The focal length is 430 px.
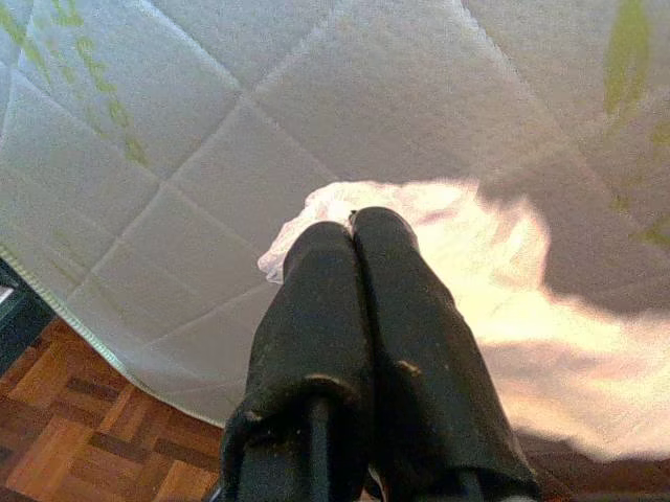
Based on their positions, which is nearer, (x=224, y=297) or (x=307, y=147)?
(x=307, y=147)

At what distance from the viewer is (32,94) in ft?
0.855

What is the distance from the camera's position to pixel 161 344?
0.523 metres

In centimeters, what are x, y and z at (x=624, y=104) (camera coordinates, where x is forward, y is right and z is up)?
(16.3, 11.2, 5.6)

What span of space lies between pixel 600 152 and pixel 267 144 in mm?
161

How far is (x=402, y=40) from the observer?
17.2 centimetres

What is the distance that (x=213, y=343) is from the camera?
1.522ft

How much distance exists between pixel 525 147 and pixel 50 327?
3.520 feet

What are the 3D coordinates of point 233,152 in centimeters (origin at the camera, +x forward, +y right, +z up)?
(24.5, -5.9, 5.5)

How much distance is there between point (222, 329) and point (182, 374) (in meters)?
0.216

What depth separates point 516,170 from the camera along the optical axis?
7.68 inches

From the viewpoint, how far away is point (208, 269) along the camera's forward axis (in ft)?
1.146

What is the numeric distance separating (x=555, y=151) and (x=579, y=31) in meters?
0.050

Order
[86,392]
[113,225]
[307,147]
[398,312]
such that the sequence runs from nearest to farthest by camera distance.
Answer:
[398,312] → [307,147] → [113,225] → [86,392]

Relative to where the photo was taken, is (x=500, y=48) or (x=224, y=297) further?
(x=224, y=297)

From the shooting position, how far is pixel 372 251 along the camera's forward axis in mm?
75

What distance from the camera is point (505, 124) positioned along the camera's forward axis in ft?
0.601

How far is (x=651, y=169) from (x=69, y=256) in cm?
47.0

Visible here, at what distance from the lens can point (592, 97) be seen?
0.165 metres

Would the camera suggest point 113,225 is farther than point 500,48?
Yes

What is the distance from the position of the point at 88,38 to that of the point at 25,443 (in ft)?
2.913

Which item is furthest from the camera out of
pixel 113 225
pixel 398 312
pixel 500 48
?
pixel 113 225

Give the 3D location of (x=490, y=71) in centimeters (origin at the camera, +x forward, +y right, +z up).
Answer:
(17.0, 6.3, 7.1)
